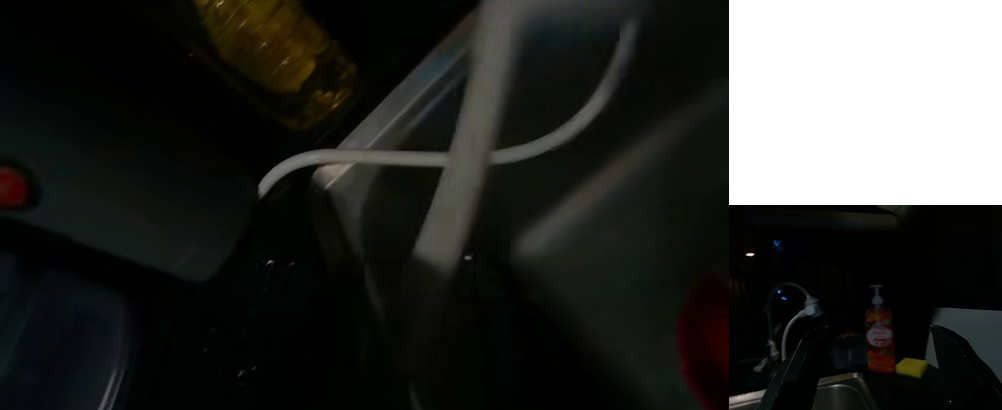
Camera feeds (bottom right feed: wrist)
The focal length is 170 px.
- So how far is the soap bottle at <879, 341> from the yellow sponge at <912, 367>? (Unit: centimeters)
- Approximately 11.7 centimeters.
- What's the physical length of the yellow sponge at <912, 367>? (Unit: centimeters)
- Approximately 8.9 centimeters.
